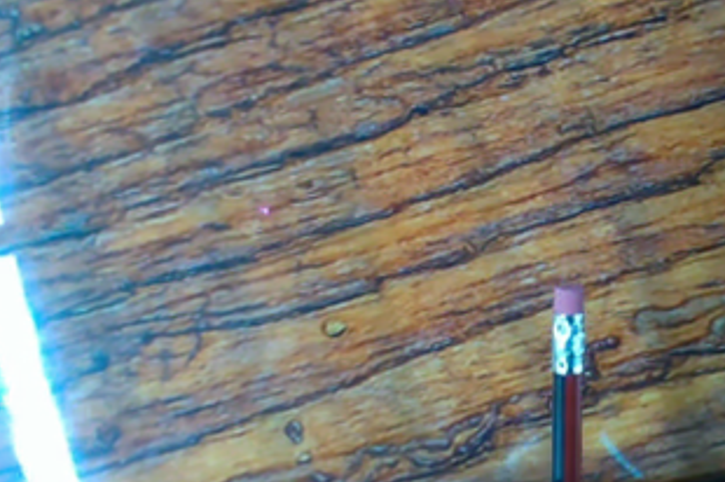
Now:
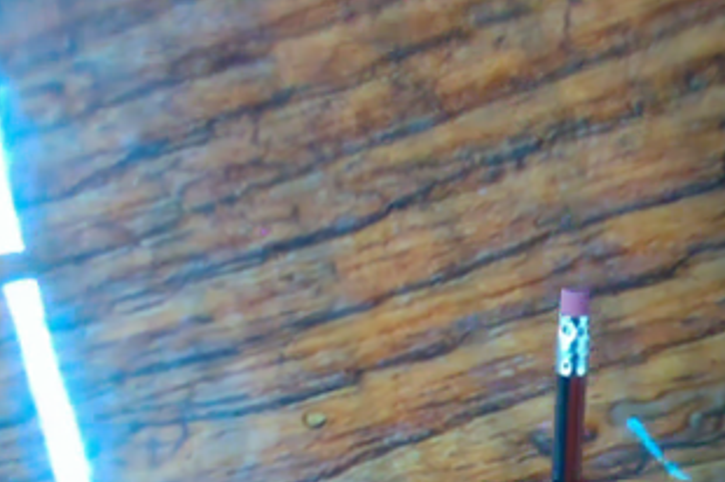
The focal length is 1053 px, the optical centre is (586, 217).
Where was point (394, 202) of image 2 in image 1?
[415, 108]
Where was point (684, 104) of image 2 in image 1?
[707, 10]
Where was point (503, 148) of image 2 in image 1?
[526, 54]
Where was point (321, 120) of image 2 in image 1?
[340, 24]
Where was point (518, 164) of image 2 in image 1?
[541, 70]
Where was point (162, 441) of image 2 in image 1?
[175, 351]
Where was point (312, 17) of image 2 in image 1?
out of view
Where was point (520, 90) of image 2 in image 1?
out of view
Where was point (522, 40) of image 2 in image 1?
out of view
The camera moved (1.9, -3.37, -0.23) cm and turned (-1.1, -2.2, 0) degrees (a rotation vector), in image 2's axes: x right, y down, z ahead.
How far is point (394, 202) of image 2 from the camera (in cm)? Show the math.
In image 1: (415, 108)
Lens distortion: small
With the camera's turn undone = (415, 108) rotated by (1.1, 2.2, 0) degrees = (456, 88)
Parallax in y = 88 - 202 = -114 px
Pixels from centre = 88 - 217 = -129 px
Depth = (focal length * move down - pixels from centre * move ahead) / parallax = (1053 * (-3.37) - (-129) * (-0.23)) / (-114) = (-3548.61 - 29.67) / (-114) = -3578.28 / (-114) = 31.4 cm
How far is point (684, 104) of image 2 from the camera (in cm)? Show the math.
In image 1: (707, 10)
Lens distortion: small
With the camera's turn undone = (707, 10) rotated by (1.1, 2.2, 0) degrees = (749, -12)
Parallax in y = -12 - 104 = -116 px
Pixels from centre = -12 - 217 = -229 px
Depth = (focal length * move down - pixels from centre * move ahead) / parallax = (1053 * (-3.37) - (-229) * (-0.23)) / (-116) = (-3548.61 - 52.67) / (-116) = -3601.28 / (-116) = 31.0 cm
